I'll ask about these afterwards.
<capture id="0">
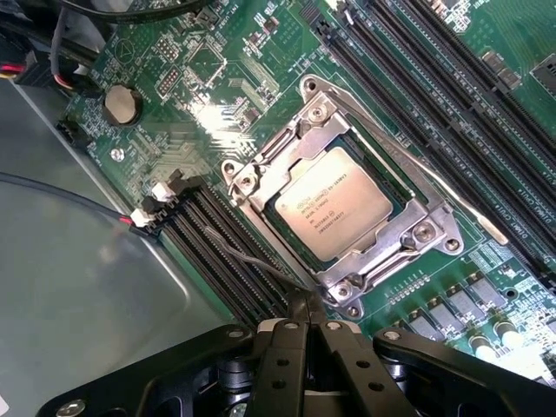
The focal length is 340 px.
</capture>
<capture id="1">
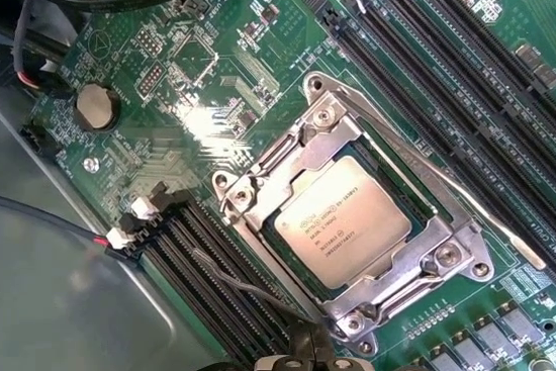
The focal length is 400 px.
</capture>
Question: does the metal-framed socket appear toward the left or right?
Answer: right

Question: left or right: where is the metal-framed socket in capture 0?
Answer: right

